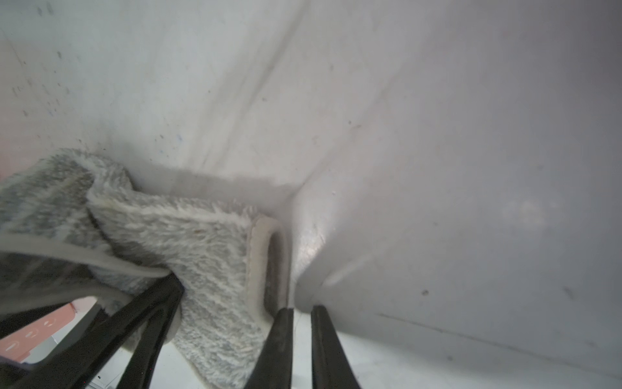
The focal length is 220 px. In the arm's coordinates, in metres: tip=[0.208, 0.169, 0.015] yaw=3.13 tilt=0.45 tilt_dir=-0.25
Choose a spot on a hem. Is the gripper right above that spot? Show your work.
Hem: at (266, 296)
Going straight down, the gripper lands at: (307, 313)
Gap right in the picture: about -0.017 m
Gap up in the picture: about 0.007 m
Picture right, in the arm's axes = (cos(yaw), sin(yaw)) = (cos(3.13), sin(3.13)) = (-1.000, 0.012)
Picture up, in the arm's axes = (-sin(yaw), cos(yaw)) = (-0.012, -1.000)
Move = gap right * picture right + gap up * picture up = -0.017 * (-1.000, 0.012) + 0.007 * (-0.012, -1.000) = (0.017, -0.007) m
Target = tip + move = (0.208, 0.169) + (0.017, -0.007) = (0.225, 0.162) m
Distance to move = sqrt(0.017^2 + (-0.007)^2) = 0.018 m
Lined up (within 0.02 m)? 0.018 < 0.02, so yes
